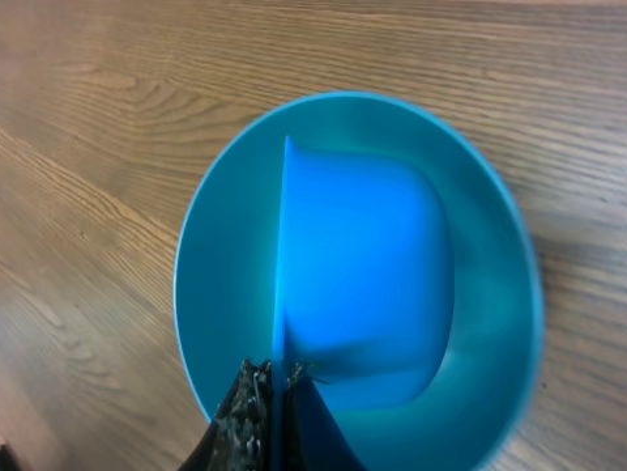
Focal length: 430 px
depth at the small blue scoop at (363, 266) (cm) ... 10.4
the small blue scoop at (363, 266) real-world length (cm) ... 6.9
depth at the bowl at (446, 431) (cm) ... 16.9
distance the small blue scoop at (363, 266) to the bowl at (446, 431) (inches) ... 4.2
